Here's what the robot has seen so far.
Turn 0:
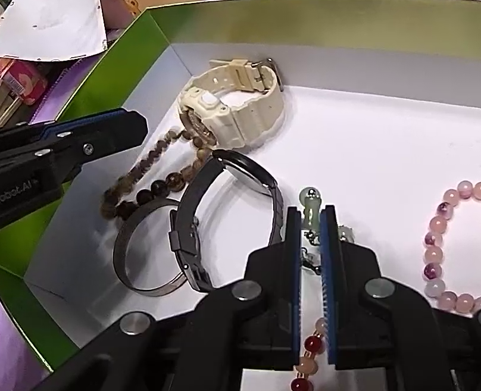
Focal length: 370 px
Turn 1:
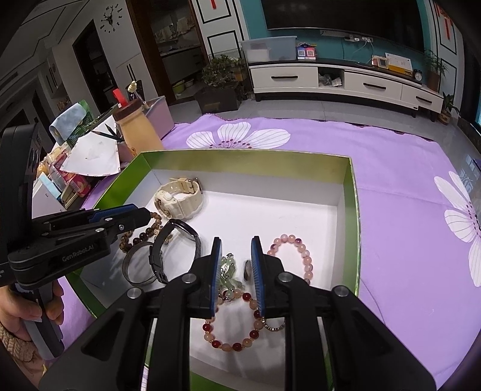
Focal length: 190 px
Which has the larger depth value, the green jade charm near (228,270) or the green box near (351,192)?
The green jade charm
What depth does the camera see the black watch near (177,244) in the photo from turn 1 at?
21.2 centimeters
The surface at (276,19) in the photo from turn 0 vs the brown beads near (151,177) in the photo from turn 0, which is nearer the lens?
The surface at (276,19) in the photo from turn 0
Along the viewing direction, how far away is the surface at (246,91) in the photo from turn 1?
167.9 centimeters
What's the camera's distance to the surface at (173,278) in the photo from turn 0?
20.2 centimeters
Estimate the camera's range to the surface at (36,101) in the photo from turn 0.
42.8 centimeters
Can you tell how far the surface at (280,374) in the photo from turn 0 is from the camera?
15.5 centimeters
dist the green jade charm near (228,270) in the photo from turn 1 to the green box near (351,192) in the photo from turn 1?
13.5 centimeters
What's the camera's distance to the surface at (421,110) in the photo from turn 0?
18.1 centimeters
